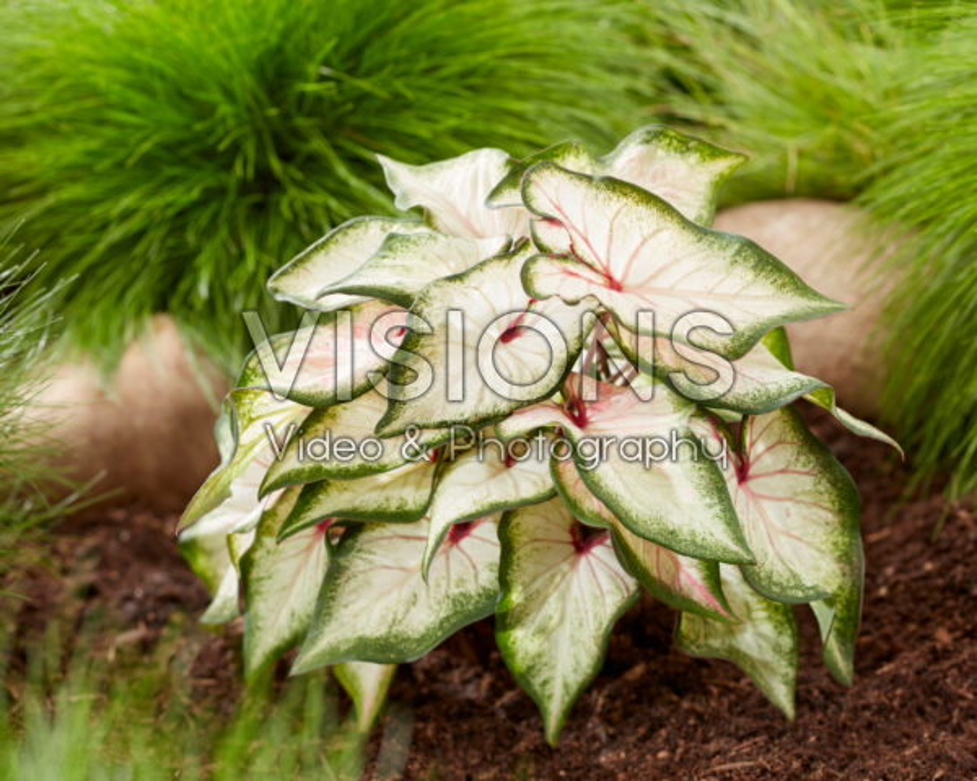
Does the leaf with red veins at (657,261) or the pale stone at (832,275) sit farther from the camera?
the pale stone
